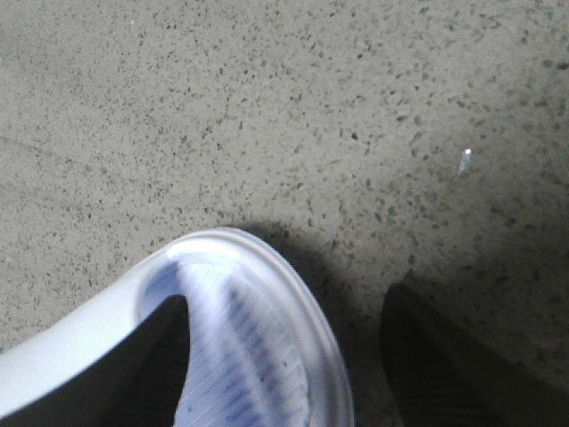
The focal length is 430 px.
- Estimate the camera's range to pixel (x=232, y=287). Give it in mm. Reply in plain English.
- The range from the camera to pixel (x=232, y=287) is 139 millimetres.
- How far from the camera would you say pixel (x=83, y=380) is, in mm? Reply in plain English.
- Pixel (x=83, y=380) sits 76 millimetres from the camera.
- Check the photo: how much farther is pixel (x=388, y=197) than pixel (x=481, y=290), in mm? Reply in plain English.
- The additional distance from the camera to pixel (x=388, y=197), beyond pixel (x=481, y=290), is 20 millimetres.
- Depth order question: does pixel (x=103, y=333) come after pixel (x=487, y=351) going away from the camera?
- Yes
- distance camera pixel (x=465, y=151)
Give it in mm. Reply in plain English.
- The z-distance from the camera to pixel (x=465, y=151) is 128 millimetres.
